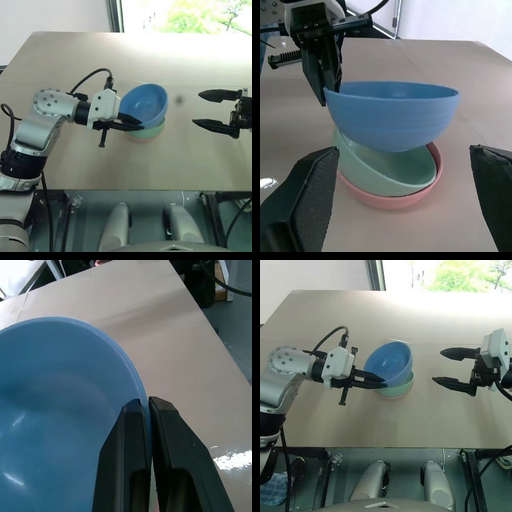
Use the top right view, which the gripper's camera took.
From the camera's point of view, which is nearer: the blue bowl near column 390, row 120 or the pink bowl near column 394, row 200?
The blue bowl
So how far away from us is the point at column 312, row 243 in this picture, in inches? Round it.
3 inches
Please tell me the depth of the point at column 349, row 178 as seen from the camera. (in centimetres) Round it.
24 centimetres
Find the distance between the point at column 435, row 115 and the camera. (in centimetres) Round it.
18 centimetres
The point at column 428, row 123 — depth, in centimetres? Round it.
19 centimetres
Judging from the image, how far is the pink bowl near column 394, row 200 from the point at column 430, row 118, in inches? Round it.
4 inches
